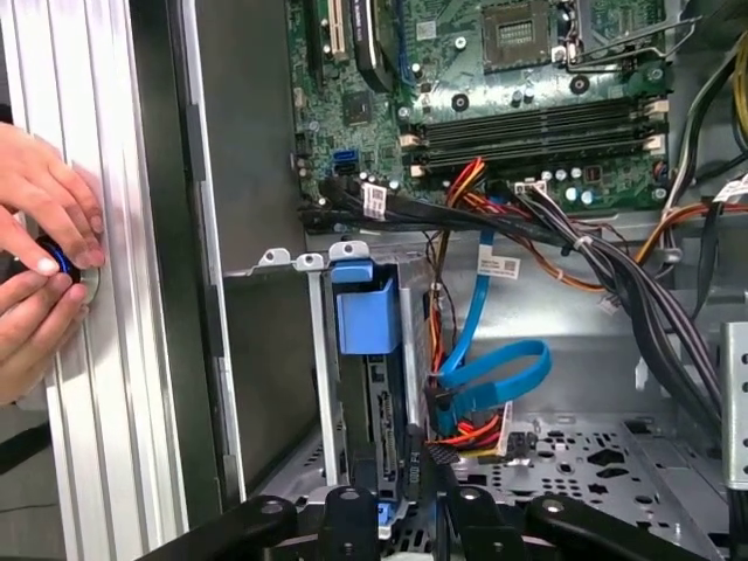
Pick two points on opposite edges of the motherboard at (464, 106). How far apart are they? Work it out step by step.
True span ~ 23.9 cm
Edges: (293, 106), (666, 106)
Span in pixels = 666 - 293 = 373 px
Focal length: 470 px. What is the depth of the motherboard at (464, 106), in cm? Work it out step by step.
Depth = focal length * true span / span in pixels = 470 * 23.9 / 373 = 30.1 cm
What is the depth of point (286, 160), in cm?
32.5
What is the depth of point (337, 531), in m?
0.10
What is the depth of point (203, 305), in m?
0.20
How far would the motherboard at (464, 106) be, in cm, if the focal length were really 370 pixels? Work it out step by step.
Depth = focal length * true span / span in pixels = 370 * 23.9 / 373 = 23.7 cm
